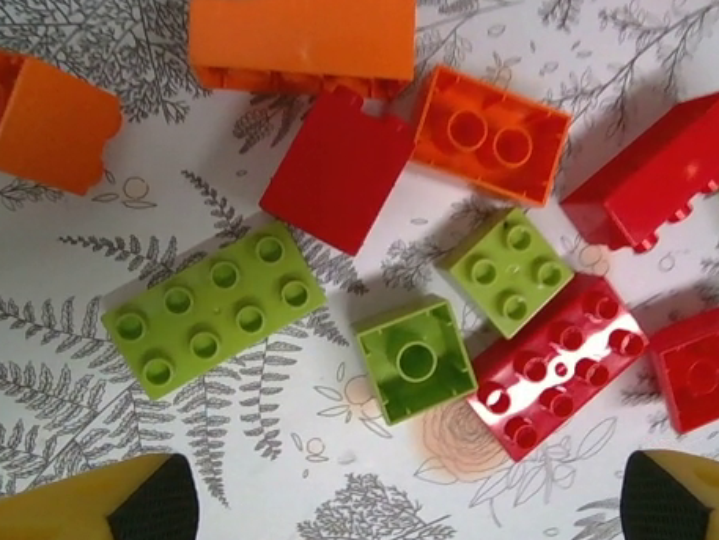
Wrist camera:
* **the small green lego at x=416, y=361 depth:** 19.9 centimetres
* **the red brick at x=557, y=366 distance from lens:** 20.4 centimetres
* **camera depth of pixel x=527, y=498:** 22.6 centimetres
